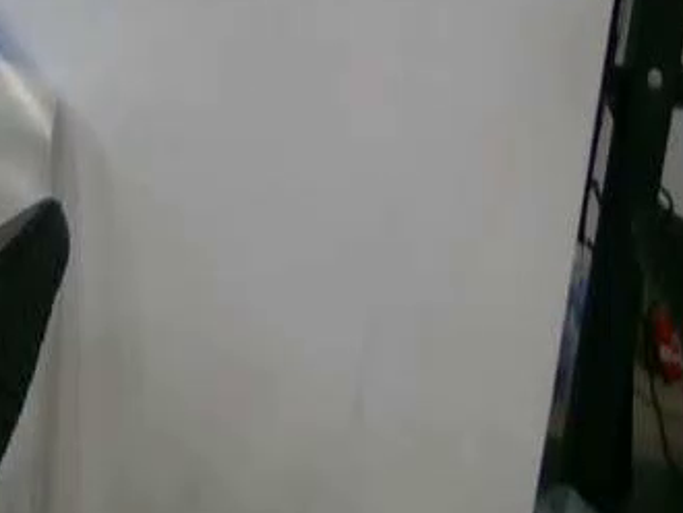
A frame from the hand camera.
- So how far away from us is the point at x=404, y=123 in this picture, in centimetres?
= 43.6
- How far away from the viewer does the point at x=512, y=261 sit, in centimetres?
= 44.3
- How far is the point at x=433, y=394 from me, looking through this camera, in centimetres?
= 46.0
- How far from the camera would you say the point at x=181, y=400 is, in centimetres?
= 47.8
